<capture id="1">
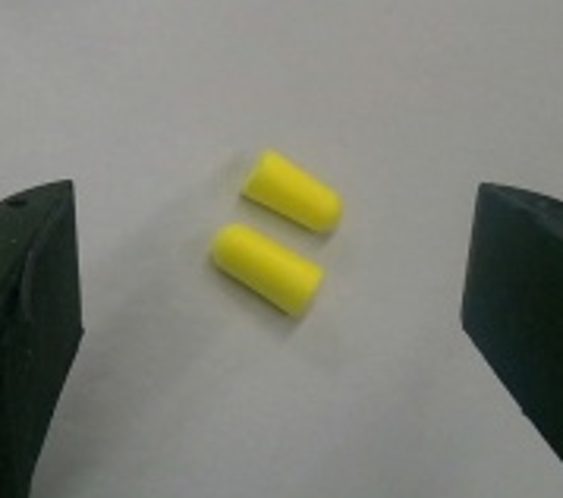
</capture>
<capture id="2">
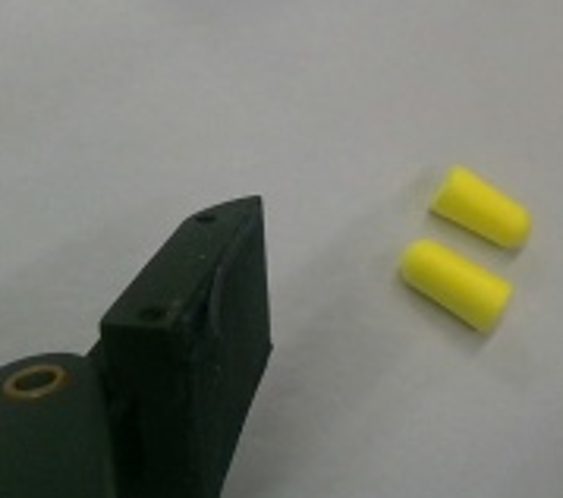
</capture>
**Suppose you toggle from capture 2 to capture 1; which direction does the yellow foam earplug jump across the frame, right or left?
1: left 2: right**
1: left

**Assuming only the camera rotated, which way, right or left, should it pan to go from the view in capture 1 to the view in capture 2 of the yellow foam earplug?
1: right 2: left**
2: left

